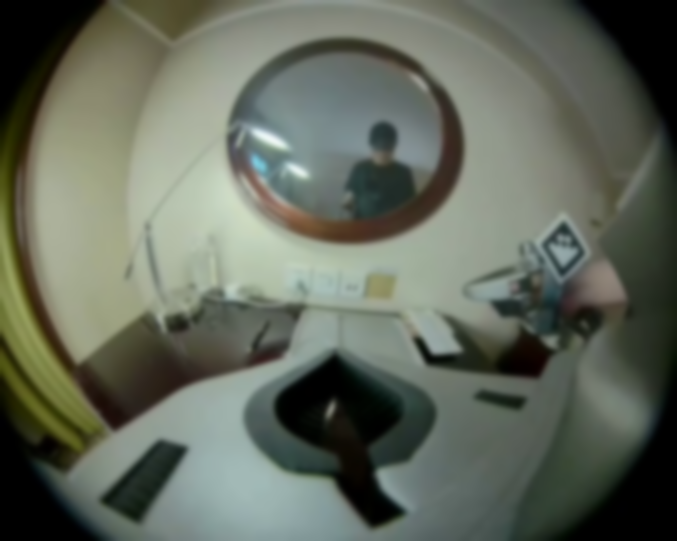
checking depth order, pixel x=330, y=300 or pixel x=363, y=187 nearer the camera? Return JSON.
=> {"result": "pixel x=363, y=187"}
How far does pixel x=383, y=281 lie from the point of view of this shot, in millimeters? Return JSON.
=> {"result_mm": 555}
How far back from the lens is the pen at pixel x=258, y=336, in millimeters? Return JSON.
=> {"result_mm": 378}
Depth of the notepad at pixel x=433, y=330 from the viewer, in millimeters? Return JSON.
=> {"result_mm": 461}
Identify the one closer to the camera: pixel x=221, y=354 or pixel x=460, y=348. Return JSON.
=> {"result": "pixel x=221, y=354"}
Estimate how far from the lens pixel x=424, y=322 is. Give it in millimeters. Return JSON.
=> {"result_mm": 504}
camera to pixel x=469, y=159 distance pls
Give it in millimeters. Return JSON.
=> {"result_mm": 414}
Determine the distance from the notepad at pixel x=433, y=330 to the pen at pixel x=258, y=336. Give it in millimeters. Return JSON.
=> {"result_mm": 533}
